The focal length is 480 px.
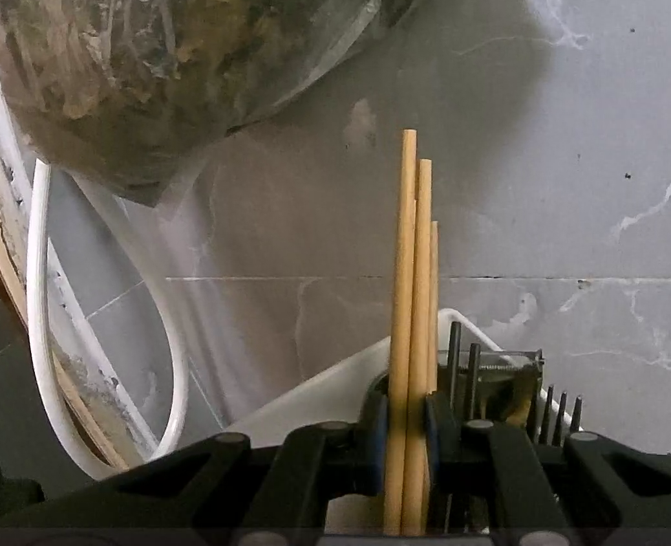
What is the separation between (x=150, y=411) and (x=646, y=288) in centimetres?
54.4

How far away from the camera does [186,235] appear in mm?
432

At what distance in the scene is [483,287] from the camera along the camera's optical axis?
288 mm

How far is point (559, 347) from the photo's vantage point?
27.6 cm

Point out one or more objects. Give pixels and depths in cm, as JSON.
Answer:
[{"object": "white hose", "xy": [42, 253], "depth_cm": 35.4}]

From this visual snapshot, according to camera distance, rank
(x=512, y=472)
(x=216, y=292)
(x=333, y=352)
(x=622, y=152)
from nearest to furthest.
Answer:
(x=512, y=472) < (x=622, y=152) < (x=333, y=352) < (x=216, y=292)

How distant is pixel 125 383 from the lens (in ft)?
1.74

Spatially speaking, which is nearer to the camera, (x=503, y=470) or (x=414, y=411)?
(x=503, y=470)

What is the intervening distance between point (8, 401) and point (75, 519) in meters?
0.88

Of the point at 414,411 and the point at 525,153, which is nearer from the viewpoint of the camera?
the point at 414,411

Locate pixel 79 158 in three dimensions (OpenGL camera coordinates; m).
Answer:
(-0.128, 0.055, -0.208)

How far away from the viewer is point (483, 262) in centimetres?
28.0

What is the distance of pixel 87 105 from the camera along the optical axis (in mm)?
183

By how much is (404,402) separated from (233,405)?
0.46m

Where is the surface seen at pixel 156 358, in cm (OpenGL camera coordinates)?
(-22.1, -10.2, -55.7)

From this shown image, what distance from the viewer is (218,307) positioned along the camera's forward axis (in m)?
0.46

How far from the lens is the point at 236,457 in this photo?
0.260 ft

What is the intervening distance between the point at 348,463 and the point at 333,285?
0.28 m
